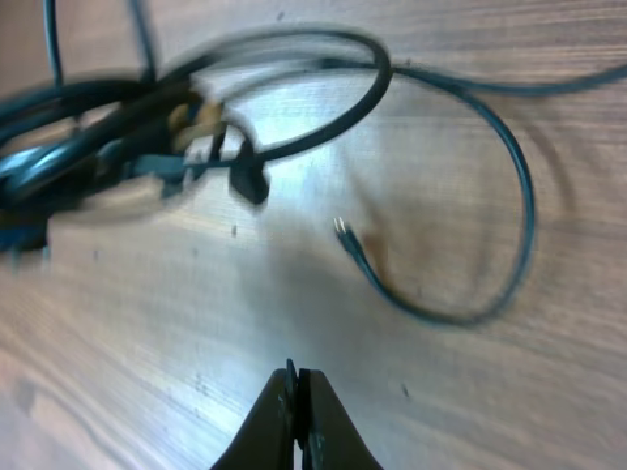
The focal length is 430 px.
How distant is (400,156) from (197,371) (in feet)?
0.796

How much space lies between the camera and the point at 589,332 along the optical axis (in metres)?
0.223

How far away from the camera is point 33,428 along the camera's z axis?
487 millimetres

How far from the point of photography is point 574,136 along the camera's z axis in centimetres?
23.0

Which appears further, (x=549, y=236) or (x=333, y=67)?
(x=333, y=67)

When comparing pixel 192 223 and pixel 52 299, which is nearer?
pixel 192 223

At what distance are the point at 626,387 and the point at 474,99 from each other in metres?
0.173

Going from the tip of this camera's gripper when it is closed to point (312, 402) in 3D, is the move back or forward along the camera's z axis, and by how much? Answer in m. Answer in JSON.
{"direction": "back", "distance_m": 0.020}

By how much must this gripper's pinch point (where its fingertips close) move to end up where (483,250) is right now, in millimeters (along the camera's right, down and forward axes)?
(103, -26, 156)

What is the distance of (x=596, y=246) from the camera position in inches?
8.79

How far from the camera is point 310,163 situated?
312 millimetres

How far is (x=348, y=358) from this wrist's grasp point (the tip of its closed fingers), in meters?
0.203

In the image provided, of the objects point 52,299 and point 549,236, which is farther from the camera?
point 52,299

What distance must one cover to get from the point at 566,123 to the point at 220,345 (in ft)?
0.940

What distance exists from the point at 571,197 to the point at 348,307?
148 millimetres

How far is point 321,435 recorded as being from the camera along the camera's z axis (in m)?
0.064

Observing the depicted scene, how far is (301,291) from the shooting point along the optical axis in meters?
0.311

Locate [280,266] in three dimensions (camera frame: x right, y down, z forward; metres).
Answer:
(-0.025, 0.024, 0.321)

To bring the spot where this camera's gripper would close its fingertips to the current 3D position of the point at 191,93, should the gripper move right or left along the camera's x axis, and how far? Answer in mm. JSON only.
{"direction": "left", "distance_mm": 41}

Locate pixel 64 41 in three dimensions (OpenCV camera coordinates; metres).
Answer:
(-0.296, -0.230, 0.489)

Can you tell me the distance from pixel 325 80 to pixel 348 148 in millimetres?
56

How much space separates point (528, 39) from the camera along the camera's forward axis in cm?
24.3

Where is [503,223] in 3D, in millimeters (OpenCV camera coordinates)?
(109, -6, 246)

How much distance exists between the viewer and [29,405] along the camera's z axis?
0.494m

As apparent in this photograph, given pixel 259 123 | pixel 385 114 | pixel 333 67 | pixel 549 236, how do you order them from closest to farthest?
pixel 549 236 → pixel 385 114 → pixel 333 67 → pixel 259 123

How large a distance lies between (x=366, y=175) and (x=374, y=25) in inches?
4.09

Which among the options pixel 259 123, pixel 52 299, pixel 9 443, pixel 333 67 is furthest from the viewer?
pixel 9 443
